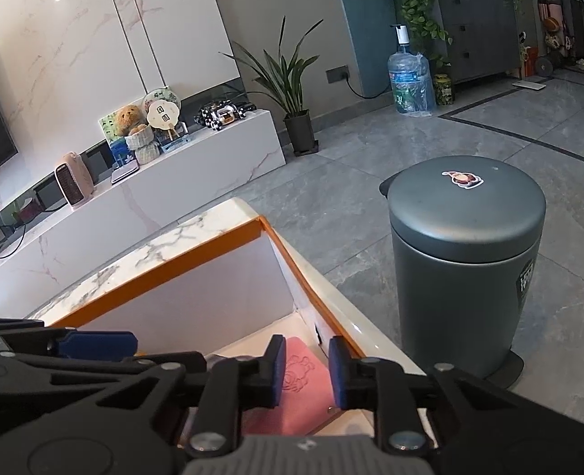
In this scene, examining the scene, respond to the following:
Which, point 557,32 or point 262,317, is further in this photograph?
point 557,32

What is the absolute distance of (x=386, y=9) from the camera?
6.102ft

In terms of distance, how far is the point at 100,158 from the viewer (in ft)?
5.03

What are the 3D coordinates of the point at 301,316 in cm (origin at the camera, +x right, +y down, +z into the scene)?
(0.9, 7.4, 31.3)

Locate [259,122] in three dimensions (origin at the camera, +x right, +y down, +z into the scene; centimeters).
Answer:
(-16.1, -55.8, 157.7)

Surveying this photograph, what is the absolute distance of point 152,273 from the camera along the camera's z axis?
0.25 m

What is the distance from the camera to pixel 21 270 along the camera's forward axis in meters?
1.24

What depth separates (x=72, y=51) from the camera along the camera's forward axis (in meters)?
1.20

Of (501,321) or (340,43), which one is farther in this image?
(340,43)

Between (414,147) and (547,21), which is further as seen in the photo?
(547,21)

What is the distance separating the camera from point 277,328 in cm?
31.8

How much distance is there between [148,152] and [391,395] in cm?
162.4

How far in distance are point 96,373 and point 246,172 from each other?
159.7cm

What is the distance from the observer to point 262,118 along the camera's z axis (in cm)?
157.7

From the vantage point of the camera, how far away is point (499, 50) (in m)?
2.04

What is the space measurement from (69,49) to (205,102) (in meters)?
0.81

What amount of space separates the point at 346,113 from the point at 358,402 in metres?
2.19

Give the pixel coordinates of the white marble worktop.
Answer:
[169,247]
